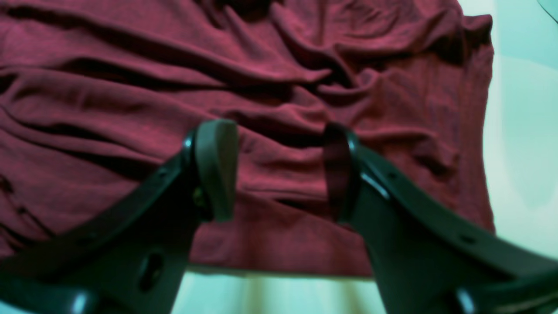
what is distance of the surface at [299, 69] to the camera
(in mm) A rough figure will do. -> 190 millimetres.
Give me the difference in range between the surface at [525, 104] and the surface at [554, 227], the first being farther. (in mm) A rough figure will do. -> 39 millimetres.
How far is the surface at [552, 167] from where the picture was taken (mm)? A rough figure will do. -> 219 millimetres.
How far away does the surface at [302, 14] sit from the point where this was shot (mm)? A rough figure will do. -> 209 millimetres.
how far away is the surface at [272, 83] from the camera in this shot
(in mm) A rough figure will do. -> 179 millimetres.
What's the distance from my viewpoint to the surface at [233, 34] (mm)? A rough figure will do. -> 191 millimetres.
